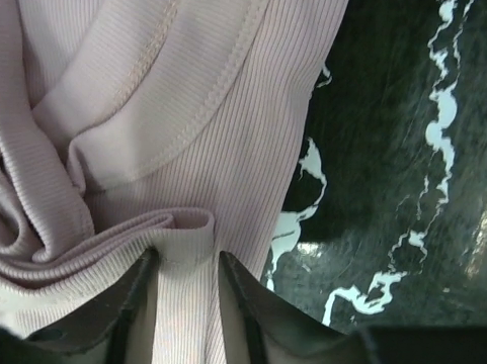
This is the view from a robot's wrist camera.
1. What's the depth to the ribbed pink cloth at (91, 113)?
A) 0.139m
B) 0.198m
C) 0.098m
A)
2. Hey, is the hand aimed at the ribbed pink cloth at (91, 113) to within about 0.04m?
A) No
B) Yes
A)
